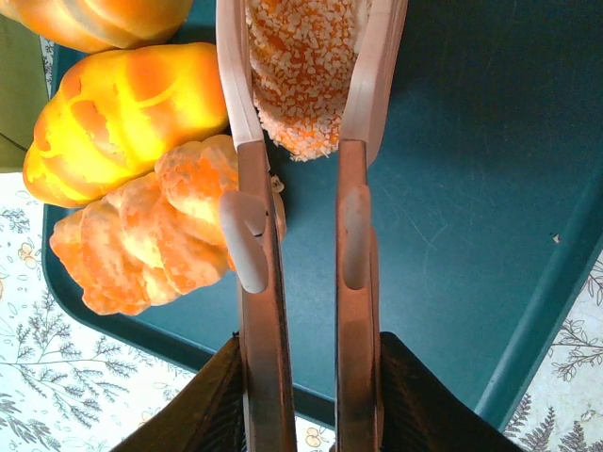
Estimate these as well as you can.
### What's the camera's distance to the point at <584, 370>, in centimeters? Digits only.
17.1

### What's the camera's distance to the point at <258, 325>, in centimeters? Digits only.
7.7

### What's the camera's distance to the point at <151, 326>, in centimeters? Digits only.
22.1

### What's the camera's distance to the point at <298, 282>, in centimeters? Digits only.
19.0

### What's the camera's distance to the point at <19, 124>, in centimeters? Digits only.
19.4

